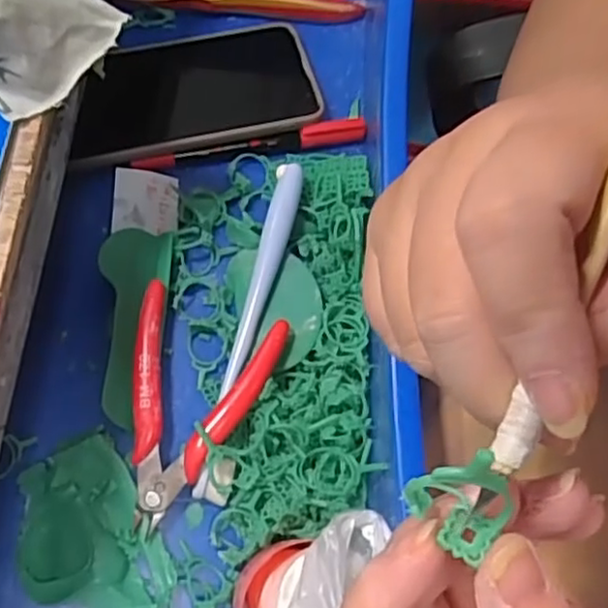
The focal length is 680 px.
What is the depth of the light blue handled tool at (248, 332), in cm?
35.6
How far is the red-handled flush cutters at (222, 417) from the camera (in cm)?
34.3
